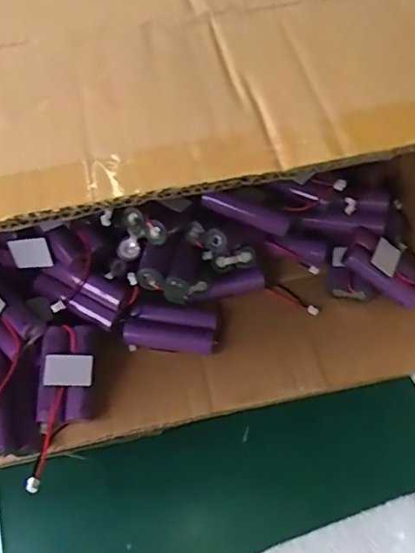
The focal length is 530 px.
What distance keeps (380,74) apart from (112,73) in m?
0.119

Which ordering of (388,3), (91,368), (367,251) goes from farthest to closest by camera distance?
(367,251) → (91,368) → (388,3)

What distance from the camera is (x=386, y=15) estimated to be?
0.844ft

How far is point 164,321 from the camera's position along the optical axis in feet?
1.281

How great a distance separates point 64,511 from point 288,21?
31.1 cm

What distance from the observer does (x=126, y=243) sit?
0.389 m

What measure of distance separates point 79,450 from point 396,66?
0.976 ft

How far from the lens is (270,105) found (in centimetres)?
22.7

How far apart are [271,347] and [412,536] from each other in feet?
0.504

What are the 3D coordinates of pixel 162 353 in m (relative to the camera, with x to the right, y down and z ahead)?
(-0.033, 0.057, 0.389)

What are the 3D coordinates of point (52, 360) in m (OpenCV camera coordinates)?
(-0.104, 0.057, 0.356)

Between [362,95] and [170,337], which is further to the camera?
[170,337]

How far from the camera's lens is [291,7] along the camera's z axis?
0.262m

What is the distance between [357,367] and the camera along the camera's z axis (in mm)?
379

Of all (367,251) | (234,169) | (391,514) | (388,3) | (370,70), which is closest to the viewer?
(234,169)

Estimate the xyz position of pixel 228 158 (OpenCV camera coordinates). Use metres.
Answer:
(0.009, -0.047, 0.214)

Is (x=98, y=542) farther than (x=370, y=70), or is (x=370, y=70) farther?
(x=98, y=542)

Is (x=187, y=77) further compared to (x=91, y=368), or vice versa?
(x=91, y=368)

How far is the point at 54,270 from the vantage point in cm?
37.3

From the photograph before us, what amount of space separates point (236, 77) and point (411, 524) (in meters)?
0.271

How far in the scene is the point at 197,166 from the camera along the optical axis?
210mm

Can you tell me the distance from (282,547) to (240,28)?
0.934ft

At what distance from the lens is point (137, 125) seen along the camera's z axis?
0.710 feet
